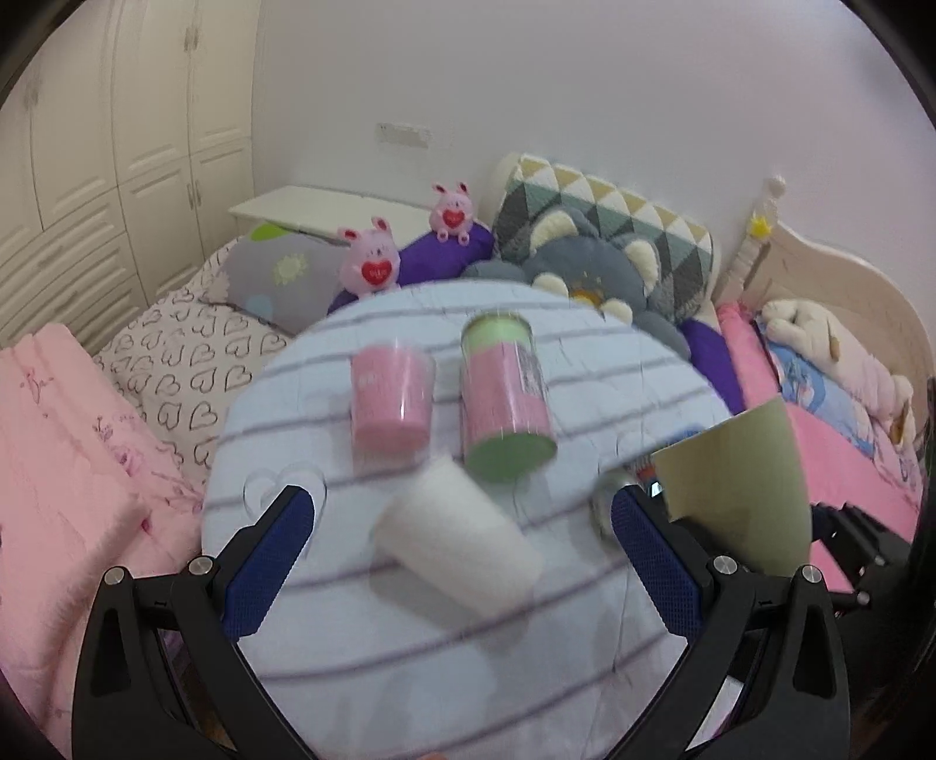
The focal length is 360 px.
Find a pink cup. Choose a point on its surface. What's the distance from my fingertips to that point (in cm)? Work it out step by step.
Where the fingertips would meet: pixel (458, 478), depth ≈ 13.1 cm
Pink cup: pixel (391, 378), depth ≈ 25.0 cm
Forward = object depth − fingertip depth = 25.0 − 13.1 = 11.9 cm
Right of the fingertips ≈ -4.7 cm
Down from the fingertips ≈ -3.9 cm
Distance = √(forward² + right² + down²) = √(11.9² + (-4.7)² + (-3.9)²) = 13.4 cm
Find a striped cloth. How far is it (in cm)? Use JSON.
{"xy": [375, 666], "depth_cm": 15.9}
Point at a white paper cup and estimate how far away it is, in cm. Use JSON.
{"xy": [443, 529], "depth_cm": 17.4}
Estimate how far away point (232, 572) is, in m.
0.062
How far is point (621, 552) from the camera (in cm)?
23.4
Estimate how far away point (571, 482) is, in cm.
27.5
